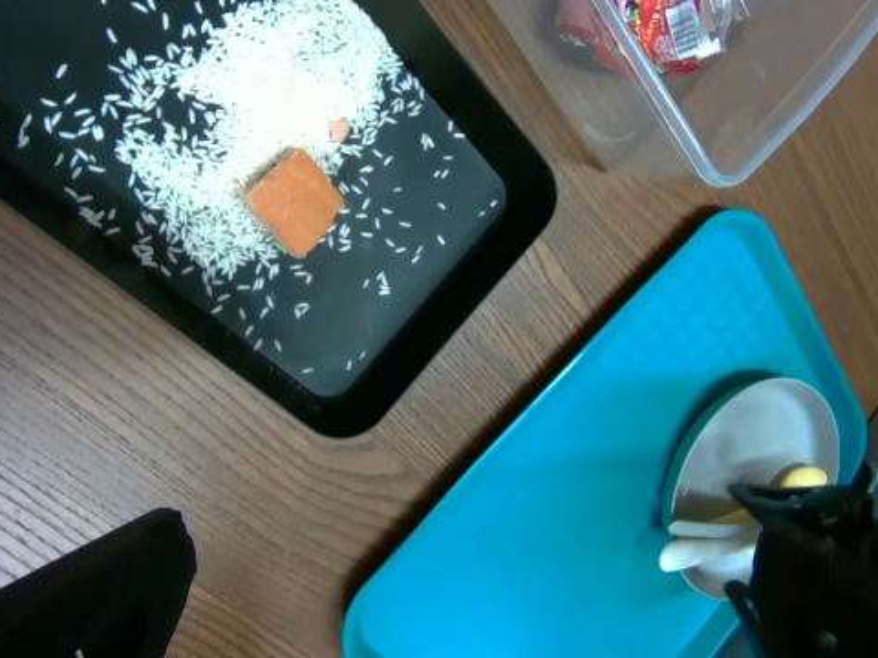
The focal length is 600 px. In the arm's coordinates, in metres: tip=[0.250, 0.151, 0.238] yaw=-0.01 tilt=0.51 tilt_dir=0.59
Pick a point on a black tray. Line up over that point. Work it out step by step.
Black tray: at (339, 399)
Spot straight below the gripper: (278, 317)
Offset right in the image ≈ 0.030 m
Offset up in the image ≈ -0.049 m
Image right, in the arm's axes = (cos(yaw), sin(yaw)) = (cos(-0.01), sin(-0.01)) = (1.000, -0.010)
Image up, in the arm's axes = (-sin(yaw), cos(yaw)) = (0.010, 1.000)
Move = offset right × image right + offset up × image up = 0.030 × (1.000, -0.010) + (-0.049) × (0.010, 1.000) = (0.030, -0.049) m
Goal = tip + move = (0.250, 0.151) + (0.030, -0.049) = (0.280, 0.102) m
Distance to move = √(0.030² + (-0.049)²) = 0.057 m
Lined up already (within 0.02 m)? 0.057 ≥ 0.02, so no
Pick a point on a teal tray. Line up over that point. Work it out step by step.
Teal tray: at (522, 576)
Spot straight below the gripper: (278, 317)
Offset right in the image ≈ 0.153 m
Offset up in the image ≈ -0.191 m
Image right, in the arm's axes = (cos(yaw), sin(yaw)) = (cos(-0.01), sin(-0.01)) = (1.000, -0.010)
Image up, in the arm's axes = (-sin(yaw), cos(yaw)) = (0.010, 1.000)
Move = offset right × image right + offset up × image up = 0.153 × (1.000, -0.010) + (-0.191) × (0.010, 1.000) = (0.151, -0.193) m
Goal = tip + move = (0.250, 0.151) + (0.151, -0.193) = (0.401, -0.042) m
Distance to move = √(0.151² + (-0.193)²) = 0.245 m
Lined up already (within 0.02 m)? 0.245 ≥ 0.02, so no
